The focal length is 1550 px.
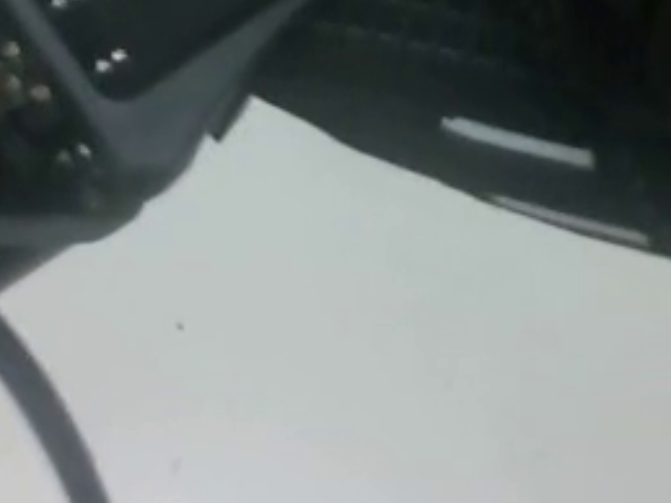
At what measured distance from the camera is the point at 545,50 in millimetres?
229

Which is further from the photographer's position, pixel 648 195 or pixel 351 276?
pixel 351 276

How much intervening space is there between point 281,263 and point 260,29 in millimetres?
322

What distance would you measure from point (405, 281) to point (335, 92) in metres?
0.277

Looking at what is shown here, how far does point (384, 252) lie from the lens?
53.0 centimetres

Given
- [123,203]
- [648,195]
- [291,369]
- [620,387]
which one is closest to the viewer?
[648,195]

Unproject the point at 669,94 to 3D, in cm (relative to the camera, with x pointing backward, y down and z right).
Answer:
(-21.2, -2.1, 4.5)

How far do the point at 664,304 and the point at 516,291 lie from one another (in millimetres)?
50

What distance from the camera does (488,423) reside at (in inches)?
19.79

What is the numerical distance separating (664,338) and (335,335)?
0.401ft

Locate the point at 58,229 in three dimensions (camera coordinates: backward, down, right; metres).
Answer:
(-0.253, -0.004, -0.045)

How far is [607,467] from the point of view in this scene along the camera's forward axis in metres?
0.477

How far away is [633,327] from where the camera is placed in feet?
1.551

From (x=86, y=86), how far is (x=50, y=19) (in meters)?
0.012

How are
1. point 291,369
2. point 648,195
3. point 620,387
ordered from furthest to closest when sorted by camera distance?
point 291,369 → point 620,387 → point 648,195

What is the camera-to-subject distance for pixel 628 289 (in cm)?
47.4

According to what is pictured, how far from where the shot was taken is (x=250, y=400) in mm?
564

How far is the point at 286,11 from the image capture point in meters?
0.236

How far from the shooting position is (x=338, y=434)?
539mm

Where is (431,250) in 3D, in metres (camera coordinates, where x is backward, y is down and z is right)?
(-0.518, 0.000, 0.032)

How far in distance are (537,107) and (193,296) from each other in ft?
1.196

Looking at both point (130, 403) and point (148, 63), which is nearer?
point (148, 63)

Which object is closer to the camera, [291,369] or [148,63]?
[148,63]
